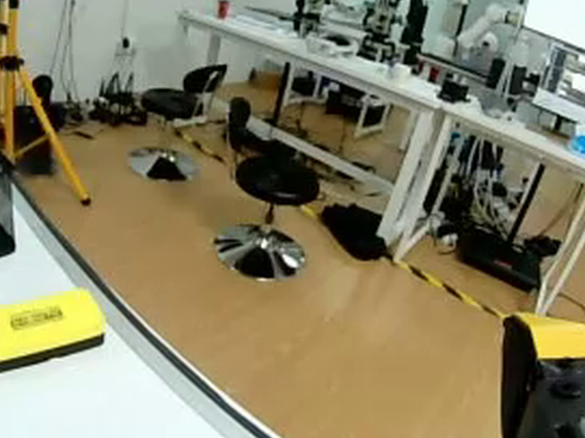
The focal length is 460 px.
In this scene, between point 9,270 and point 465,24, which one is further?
point 465,24

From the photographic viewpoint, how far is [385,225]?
2.047 meters

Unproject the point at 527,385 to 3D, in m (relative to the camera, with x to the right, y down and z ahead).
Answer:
(0.047, 0.035, 0.079)

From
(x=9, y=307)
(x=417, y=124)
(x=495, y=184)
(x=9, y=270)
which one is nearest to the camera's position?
(x=9, y=307)

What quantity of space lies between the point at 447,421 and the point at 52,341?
132.7 centimetres

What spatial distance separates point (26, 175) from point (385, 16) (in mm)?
2701

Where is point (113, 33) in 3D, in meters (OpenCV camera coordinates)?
(-1.150, -1.165, 2.579)

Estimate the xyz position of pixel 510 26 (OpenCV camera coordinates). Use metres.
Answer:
(1.408, -1.125, 2.446)

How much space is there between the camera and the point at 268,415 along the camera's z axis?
1227 mm

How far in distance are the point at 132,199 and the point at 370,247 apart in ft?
3.541

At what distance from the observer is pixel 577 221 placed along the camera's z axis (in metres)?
1.846

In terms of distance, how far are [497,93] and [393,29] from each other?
167.0cm

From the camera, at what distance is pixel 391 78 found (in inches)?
74.53

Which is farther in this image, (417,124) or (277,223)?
(277,223)

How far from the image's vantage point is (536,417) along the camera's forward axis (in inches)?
2.61

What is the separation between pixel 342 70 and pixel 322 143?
1216 millimetres

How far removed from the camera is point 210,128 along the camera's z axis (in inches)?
114.29

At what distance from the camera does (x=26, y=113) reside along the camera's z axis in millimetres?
1867

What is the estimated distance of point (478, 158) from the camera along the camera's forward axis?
269.5 centimetres

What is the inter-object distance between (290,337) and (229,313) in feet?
0.726

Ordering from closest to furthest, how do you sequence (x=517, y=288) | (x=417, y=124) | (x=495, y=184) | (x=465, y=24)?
1. (x=417, y=124)
2. (x=517, y=288)
3. (x=495, y=184)
4. (x=465, y=24)

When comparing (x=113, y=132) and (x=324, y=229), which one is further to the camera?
(x=113, y=132)

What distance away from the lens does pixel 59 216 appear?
5.593ft
